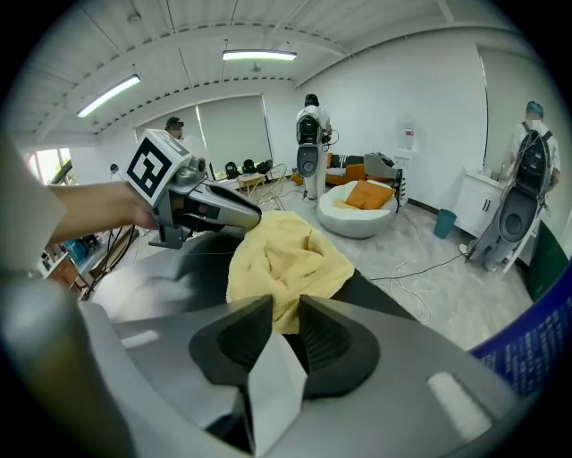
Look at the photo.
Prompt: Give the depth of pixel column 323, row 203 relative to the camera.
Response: It's roughly 173.0 cm from the lens.

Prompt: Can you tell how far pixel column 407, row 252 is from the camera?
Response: Close to 108.1 cm.

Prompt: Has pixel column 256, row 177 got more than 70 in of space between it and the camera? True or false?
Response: True

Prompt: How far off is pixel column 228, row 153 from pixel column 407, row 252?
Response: Somewhere around 442.2 cm.

